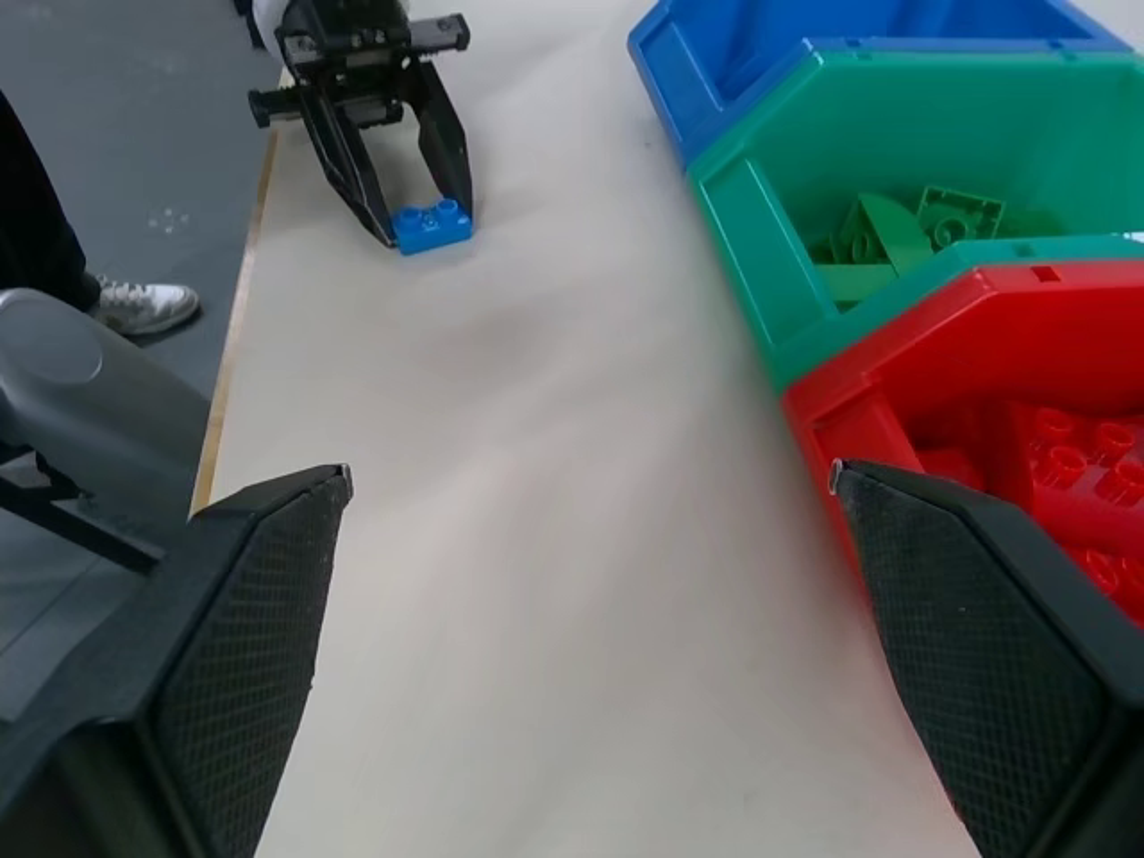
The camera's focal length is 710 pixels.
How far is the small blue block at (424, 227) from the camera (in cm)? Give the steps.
True size ≈ 3.1 cm
Edge pixels: (397, 234), (468, 216)
Size in pixels = √((468 − 397)² + (234 − 216)²) = 73 px
Depth = focal length × true size / size in pixels = 710 × 3.1 / 73 = 30.2 cm
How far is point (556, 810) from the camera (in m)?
0.177
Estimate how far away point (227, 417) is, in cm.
24.5
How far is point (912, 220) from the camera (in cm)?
27.3
